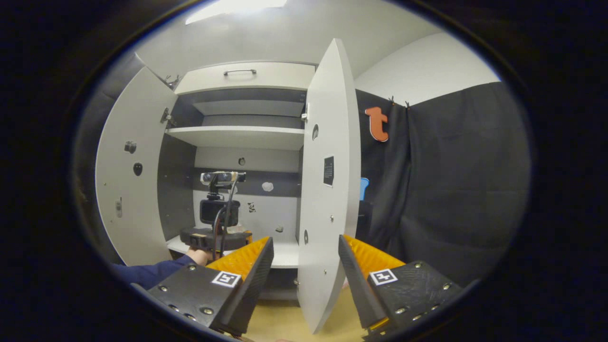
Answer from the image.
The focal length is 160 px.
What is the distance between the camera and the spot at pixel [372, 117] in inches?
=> 31.5 inches
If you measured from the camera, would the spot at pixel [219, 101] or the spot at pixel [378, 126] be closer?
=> The spot at pixel [219, 101]
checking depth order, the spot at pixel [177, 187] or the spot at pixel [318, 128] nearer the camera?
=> The spot at pixel [318, 128]
